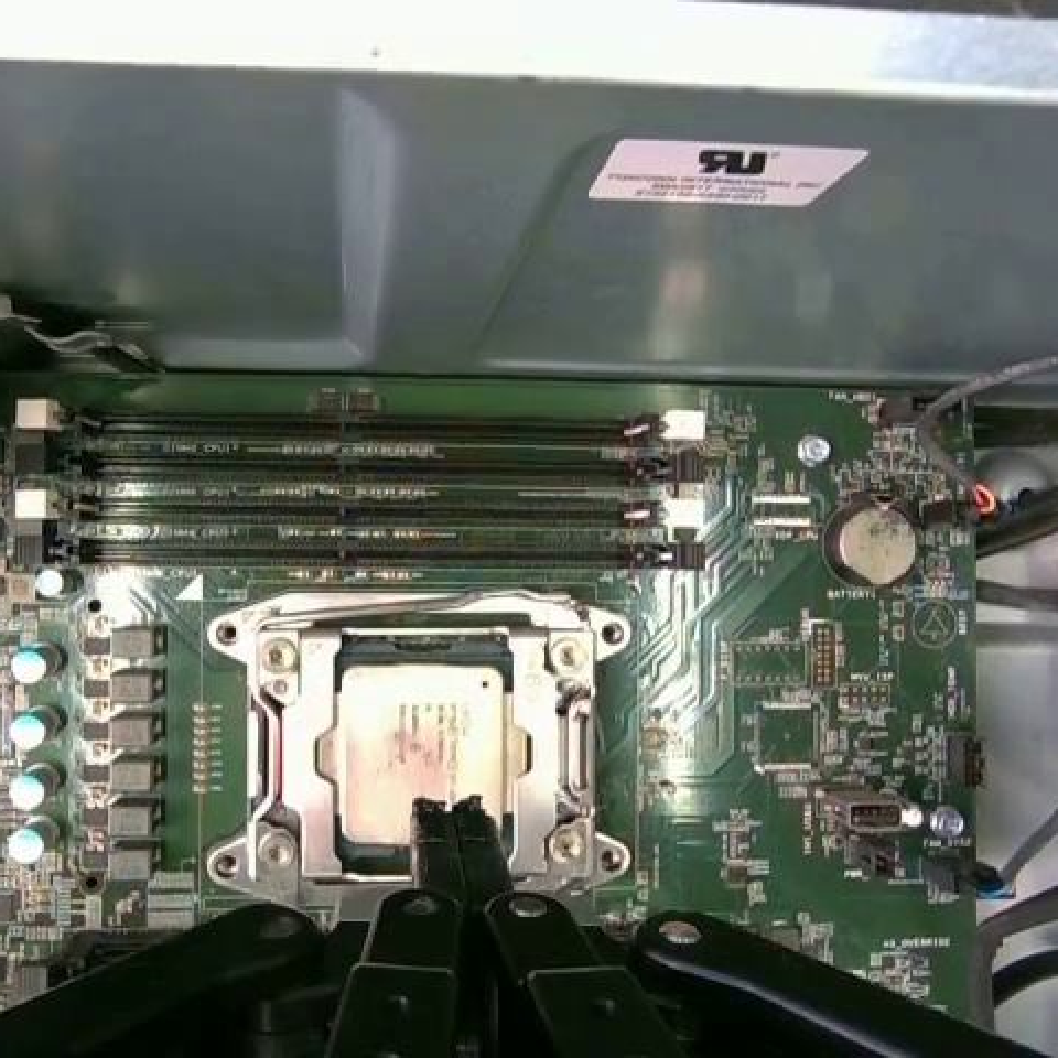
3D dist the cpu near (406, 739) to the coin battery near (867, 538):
12.5 centimetres
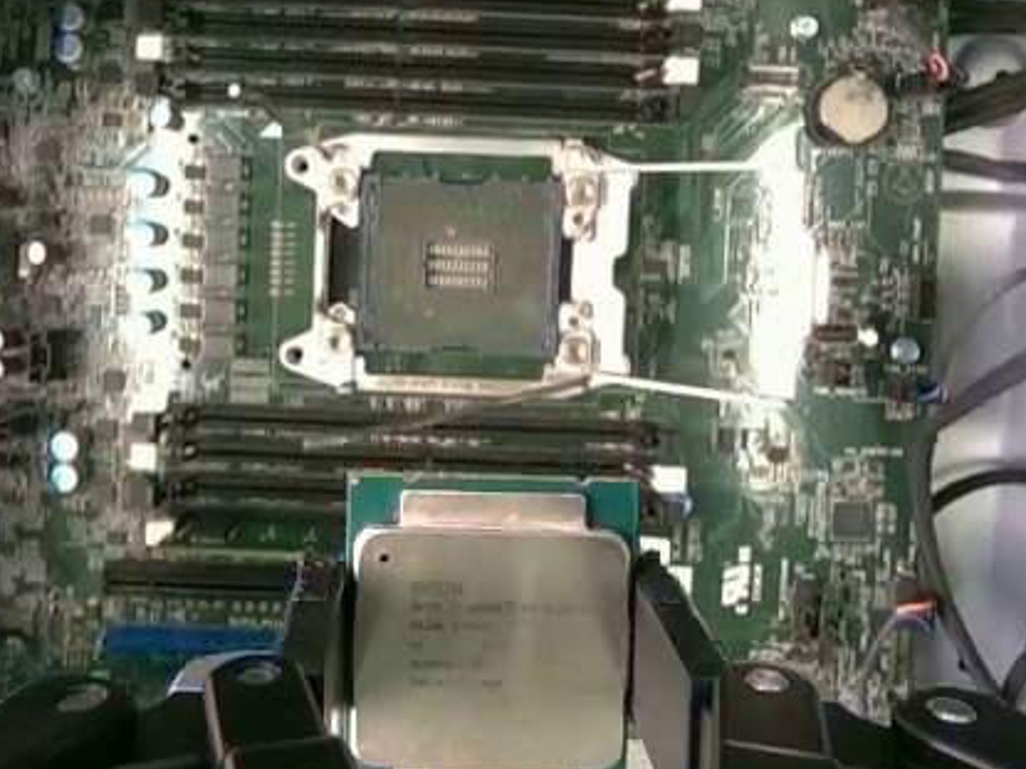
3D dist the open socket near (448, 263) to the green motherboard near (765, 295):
9.5 centimetres
